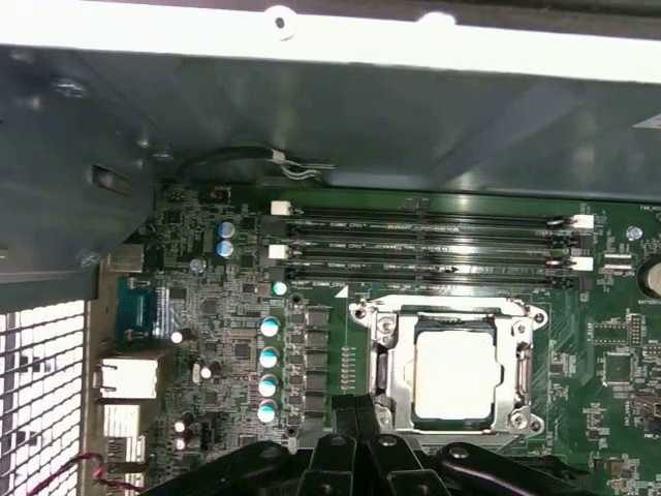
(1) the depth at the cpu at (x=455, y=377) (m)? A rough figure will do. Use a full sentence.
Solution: The range from the camera to the cpu at (x=455, y=377) is 0.20 m.
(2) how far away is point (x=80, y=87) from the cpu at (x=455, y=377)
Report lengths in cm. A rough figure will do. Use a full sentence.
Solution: The distance separating the cpu at (x=455, y=377) and point (x=80, y=87) is roughly 19 cm.
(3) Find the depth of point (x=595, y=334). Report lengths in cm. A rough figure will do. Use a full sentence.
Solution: Seen from the camera, point (x=595, y=334) lies at a depth of 21 cm.
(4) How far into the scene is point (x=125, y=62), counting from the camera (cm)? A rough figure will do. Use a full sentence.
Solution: Point (x=125, y=62) sits 8 cm from the camera.
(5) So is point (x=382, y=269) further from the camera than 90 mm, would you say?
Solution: Yes
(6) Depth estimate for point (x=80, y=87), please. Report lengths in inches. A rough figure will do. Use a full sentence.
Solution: Point (x=80, y=87) has a depth from the camera of 4 in.
